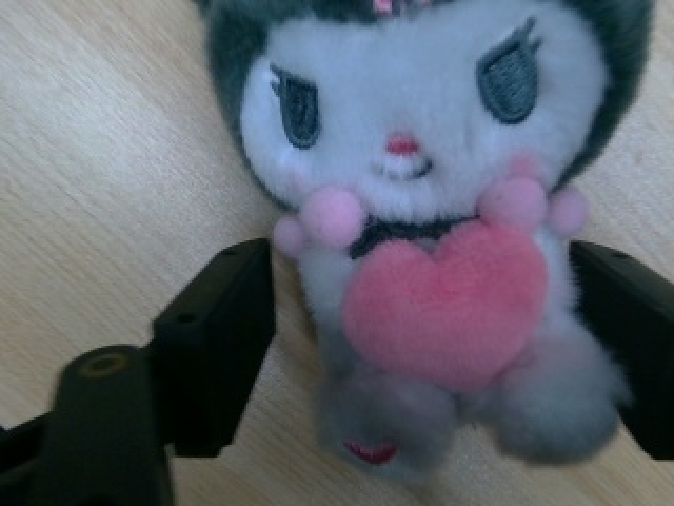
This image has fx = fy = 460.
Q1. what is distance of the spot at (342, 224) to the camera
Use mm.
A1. Approximately 61 millimeters.

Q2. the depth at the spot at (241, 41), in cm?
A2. Approximately 7.1 centimeters.

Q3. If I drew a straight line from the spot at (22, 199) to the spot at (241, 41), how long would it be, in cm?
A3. Approximately 8.1 centimeters.

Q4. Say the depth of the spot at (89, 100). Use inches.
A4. Approximately 4.5 inches.

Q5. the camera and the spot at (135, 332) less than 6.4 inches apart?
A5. Yes.

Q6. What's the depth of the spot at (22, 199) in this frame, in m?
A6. Approximately 0.118 meters.

